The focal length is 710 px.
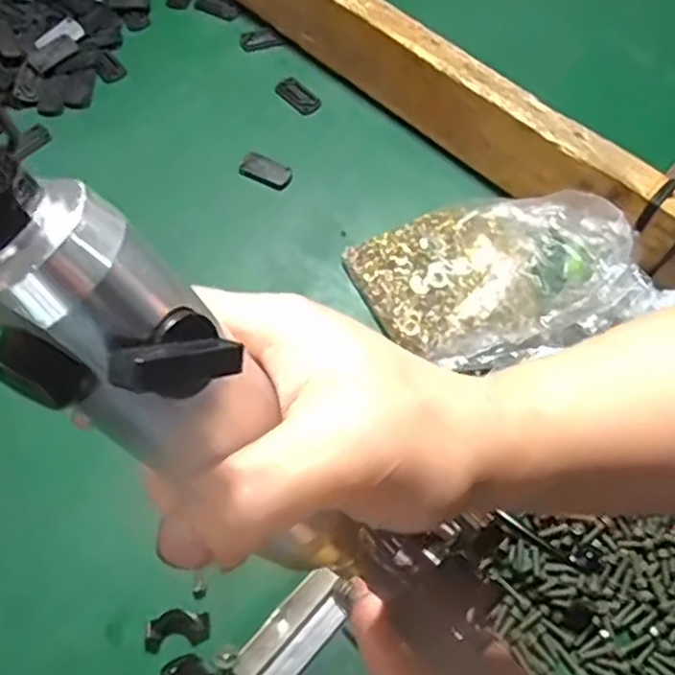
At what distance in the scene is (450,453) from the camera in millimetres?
192

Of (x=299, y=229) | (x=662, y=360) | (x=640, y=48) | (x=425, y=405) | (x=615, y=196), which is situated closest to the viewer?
(x=425, y=405)

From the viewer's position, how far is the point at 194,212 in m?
0.65

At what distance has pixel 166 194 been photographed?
0.66m

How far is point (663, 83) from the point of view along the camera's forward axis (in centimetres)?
72.7

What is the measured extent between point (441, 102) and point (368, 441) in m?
0.52

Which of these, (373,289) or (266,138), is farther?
(266,138)

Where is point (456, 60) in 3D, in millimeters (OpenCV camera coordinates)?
(101, -235, 604)

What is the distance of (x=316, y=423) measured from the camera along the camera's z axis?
176 millimetres

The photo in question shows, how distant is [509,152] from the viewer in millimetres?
615

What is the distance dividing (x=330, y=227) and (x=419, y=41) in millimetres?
177

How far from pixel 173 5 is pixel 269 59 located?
135 millimetres

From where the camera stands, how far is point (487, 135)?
0.62 m

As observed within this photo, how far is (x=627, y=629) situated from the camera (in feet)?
1.65

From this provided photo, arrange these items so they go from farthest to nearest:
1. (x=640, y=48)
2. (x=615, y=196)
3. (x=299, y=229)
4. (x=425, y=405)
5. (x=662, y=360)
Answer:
(x=640, y=48) → (x=299, y=229) → (x=615, y=196) → (x=662, y=360) → (x=425, y=405)

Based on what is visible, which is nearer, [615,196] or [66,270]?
[66,270]

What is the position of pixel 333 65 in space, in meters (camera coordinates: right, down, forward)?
(-0.004, -0.273, 0.714)

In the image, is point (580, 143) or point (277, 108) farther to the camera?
point (277, 108)

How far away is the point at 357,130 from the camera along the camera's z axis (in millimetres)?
690

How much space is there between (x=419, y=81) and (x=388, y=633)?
485 millimetres

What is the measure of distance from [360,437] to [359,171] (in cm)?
53.1

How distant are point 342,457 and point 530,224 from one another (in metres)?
0.47

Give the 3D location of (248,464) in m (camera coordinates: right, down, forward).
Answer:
(-0.021, 0.030, 0.167)
